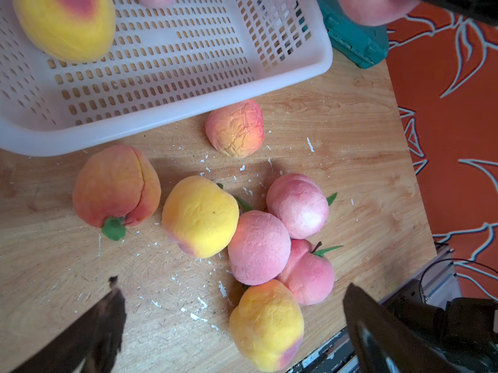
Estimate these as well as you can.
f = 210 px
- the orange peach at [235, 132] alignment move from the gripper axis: Right 1.0 cm; up 2.6 cm.
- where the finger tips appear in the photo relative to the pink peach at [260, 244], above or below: Below.
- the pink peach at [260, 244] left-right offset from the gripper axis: Right 3.4 cm.
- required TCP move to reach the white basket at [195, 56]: Left 4.3 cm; up 10.1 cm; forward 27.2 cm.
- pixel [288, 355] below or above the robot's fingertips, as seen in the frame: Below.
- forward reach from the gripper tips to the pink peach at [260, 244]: 10.2 cm.
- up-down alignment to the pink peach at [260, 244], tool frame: Down 6.3 cm.
